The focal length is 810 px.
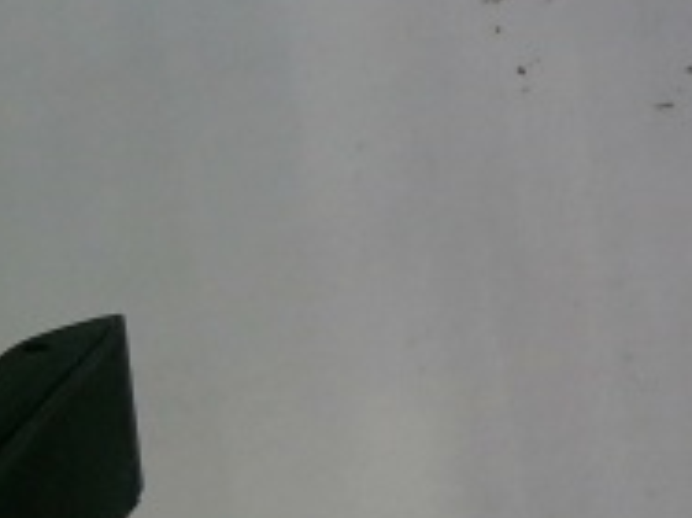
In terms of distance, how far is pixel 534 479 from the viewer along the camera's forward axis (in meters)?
0.225

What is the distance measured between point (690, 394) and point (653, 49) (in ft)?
0.321

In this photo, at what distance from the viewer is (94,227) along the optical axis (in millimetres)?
242

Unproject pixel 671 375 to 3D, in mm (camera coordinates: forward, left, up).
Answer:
(221, -93, -33)

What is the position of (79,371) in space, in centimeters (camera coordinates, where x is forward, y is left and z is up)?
(8.6, 2.8, -1.2)

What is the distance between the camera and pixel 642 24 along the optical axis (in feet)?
0.731

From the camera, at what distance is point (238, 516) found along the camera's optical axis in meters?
0.236

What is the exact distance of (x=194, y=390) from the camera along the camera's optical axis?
238 millimetres

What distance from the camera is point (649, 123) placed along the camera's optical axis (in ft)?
0.729

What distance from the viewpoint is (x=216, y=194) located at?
0.237 metres

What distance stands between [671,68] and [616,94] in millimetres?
17

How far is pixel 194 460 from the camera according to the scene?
238 mm

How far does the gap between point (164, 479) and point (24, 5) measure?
0.144 meters

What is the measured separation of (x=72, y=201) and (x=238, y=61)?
6.4 cm

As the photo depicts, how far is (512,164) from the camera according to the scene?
22.7 cm

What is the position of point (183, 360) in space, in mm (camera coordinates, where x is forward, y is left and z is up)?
(238, 47, -30)

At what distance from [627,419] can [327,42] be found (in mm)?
137

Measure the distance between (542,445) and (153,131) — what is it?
0.144 m
